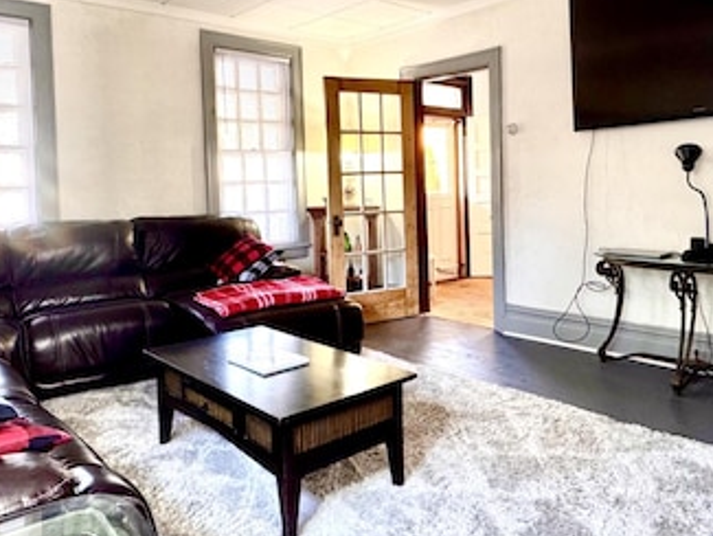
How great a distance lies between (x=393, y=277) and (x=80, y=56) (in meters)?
3.09

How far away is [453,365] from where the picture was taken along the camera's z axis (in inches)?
149

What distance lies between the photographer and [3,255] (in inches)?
143

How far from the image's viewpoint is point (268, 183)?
5323 millimetres

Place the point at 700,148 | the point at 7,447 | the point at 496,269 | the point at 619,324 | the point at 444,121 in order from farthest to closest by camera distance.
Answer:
the point at 444,121 → the point at 496,269 → the point at 619,324 → the point at 700,148 → the point at 7,447

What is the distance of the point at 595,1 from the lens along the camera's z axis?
3.57m

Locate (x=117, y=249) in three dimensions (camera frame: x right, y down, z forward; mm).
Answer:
(-1654, -155, 4073)

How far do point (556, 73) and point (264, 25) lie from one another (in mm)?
2573

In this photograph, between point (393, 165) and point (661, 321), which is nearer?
point (661, 321)

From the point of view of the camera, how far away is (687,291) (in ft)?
10.7

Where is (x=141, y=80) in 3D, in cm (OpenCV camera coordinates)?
(-167, -149, 442)

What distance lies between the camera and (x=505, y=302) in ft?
15.0

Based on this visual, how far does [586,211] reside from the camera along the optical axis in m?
3.95

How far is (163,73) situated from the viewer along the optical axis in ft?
14.8

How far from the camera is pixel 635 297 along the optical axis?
12.5 ft

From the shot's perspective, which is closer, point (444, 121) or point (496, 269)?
point (496, 269)

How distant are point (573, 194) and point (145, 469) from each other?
3.16 m

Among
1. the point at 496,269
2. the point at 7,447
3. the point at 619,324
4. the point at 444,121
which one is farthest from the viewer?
the point at 444,121

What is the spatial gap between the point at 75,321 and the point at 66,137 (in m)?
1.53

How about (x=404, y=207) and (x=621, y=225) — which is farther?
(x=404, y=207)

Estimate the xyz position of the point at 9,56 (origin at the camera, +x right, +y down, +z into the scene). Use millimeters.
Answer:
(-2427, -1507, 3999)

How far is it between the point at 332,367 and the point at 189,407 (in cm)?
63

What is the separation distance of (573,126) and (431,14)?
5.48ft
